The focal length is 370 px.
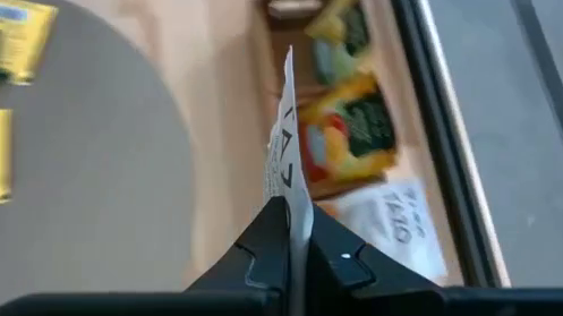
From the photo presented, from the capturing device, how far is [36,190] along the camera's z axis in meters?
0.274

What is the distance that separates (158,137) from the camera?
30.2 centimetres

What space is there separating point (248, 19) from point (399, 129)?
0.566 feet

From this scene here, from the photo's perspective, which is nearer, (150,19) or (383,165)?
(383,165)

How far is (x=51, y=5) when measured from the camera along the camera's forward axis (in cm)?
31.2

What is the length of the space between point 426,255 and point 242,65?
21.4cm

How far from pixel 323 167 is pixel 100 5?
245mm

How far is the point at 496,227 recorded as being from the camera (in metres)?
1.258

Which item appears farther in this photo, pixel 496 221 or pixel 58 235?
pixel 496 221

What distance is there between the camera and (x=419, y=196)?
249 mm

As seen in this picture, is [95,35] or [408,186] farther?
[95,35]

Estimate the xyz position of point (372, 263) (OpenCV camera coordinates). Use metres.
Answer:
(0.017, 0.019, 0.069)

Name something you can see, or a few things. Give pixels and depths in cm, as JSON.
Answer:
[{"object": "white tea packet", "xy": [286, 151], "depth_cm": 9.8}]

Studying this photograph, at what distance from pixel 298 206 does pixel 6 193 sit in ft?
0.918

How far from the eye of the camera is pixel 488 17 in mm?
1475

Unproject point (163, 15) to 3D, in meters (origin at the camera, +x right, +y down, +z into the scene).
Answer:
(-0.108, -0.130, 0.329)

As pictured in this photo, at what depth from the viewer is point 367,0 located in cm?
37.1

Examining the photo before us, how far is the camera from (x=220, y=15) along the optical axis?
339 millimetres
